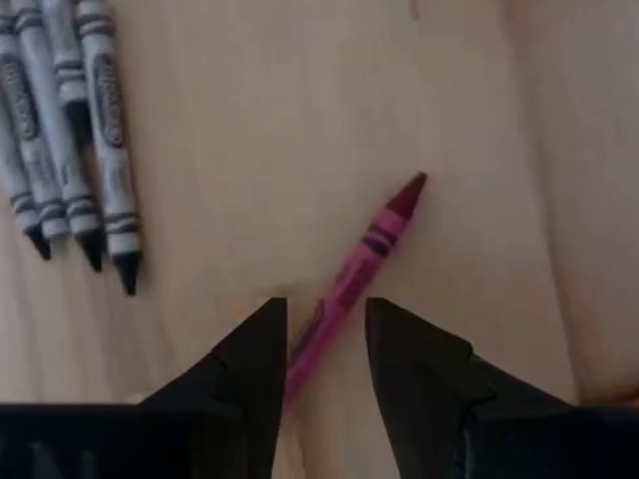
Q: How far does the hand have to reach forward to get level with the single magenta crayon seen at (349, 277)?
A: Looks like 1.2 cm.
